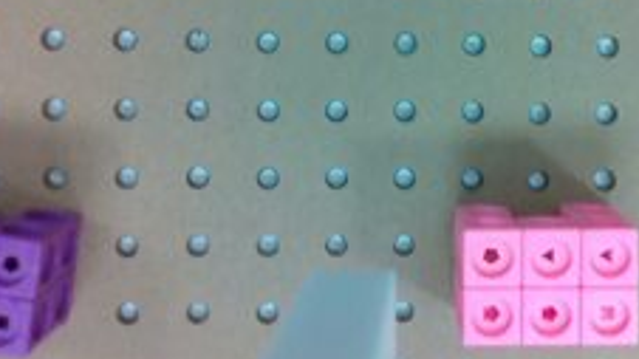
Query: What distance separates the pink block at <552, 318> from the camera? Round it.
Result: 28 cm
